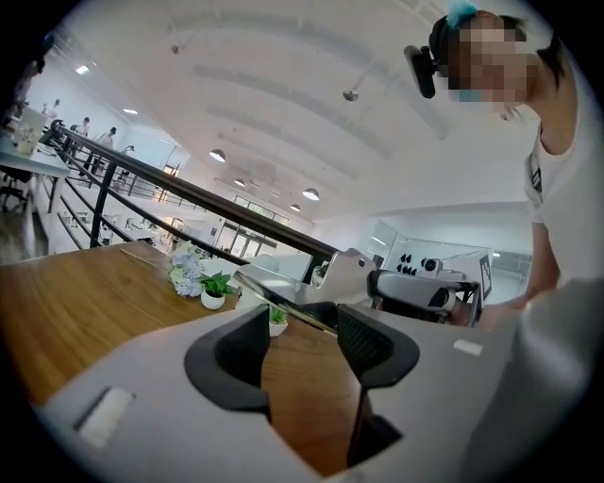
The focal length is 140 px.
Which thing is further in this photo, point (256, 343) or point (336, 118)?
point (336, 118)

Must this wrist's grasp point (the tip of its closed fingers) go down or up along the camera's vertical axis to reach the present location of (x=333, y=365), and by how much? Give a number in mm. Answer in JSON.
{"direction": "down", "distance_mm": 271}

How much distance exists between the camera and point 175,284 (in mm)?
276

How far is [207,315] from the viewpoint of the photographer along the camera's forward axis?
0.28m

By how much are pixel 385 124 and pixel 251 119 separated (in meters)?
3.31

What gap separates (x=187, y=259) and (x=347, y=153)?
156.56 inches

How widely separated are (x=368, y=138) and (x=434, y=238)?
3596mm

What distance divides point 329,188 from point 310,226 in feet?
6.70

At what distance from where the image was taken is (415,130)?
188.3 centimetres

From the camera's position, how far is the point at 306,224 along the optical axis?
6.35 m

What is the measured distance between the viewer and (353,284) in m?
0.12

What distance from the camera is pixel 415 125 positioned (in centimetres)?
180.1

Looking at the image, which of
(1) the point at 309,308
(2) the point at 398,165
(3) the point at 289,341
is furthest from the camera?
(2) the point at 398,165

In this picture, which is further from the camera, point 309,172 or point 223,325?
point 309,172

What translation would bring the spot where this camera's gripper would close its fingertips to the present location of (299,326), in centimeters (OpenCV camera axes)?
(-2.4, 22.7, 31.0)

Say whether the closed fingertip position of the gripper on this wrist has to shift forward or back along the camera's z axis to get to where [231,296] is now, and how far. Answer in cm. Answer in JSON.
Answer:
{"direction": "forward", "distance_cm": 29.8}

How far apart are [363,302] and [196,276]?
387mm

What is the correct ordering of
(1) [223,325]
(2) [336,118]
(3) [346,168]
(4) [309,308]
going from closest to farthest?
(1) [223,325]
(4) [309,308]
(2) [336,118]
(3) [346,168]

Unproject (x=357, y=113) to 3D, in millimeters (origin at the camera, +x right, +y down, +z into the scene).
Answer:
(1048, -2524, 2200)

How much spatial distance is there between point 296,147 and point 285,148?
383mm

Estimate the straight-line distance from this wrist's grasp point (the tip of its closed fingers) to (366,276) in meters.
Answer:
0.06

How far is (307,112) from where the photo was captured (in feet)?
8.40

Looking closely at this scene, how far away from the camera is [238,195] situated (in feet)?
19.46

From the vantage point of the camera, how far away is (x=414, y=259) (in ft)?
12.33

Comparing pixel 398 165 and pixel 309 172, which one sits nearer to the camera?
pixel 398 165

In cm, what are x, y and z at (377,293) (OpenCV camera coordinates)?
(6.6, 4.9, 11.6)

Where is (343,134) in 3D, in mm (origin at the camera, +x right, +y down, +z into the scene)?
(905, -2430, 2785)
